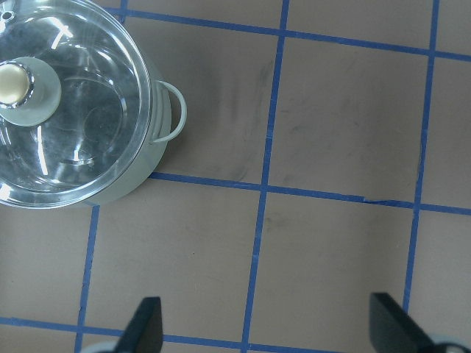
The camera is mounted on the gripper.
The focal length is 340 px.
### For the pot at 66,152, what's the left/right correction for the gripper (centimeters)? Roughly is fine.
About 21 cm to the left, I think.

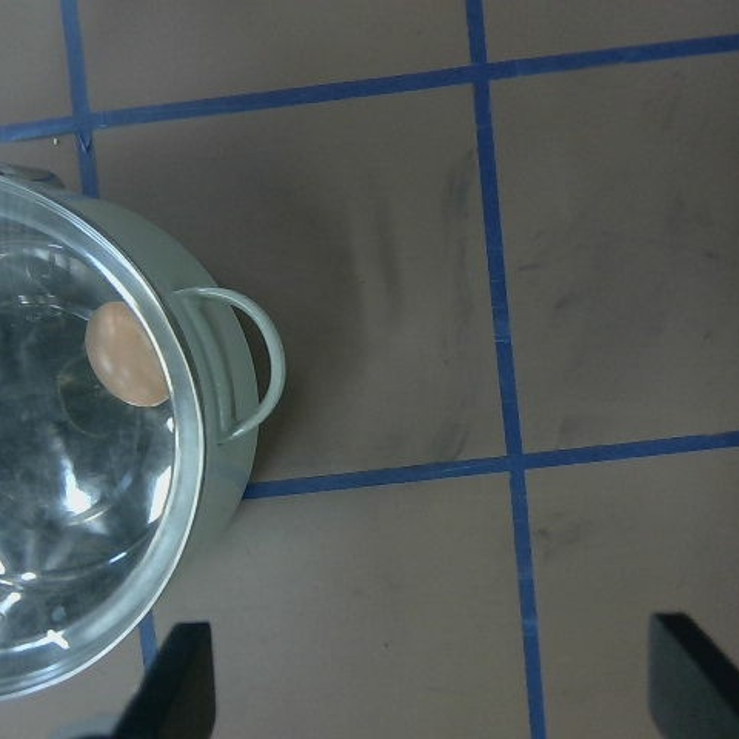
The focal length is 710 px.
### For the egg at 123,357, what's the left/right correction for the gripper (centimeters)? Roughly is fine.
About 14 cm to the left, I think.

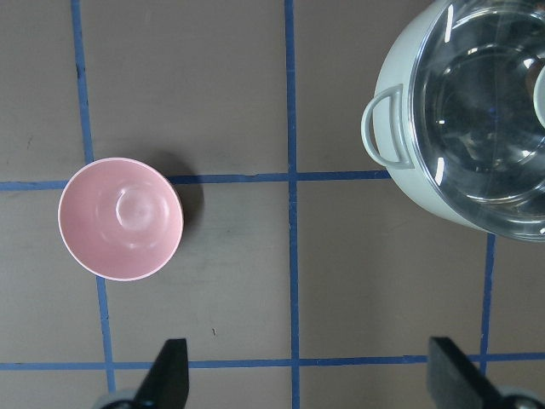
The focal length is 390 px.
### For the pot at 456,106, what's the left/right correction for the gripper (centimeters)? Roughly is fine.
About 18 cm to the right, I think.

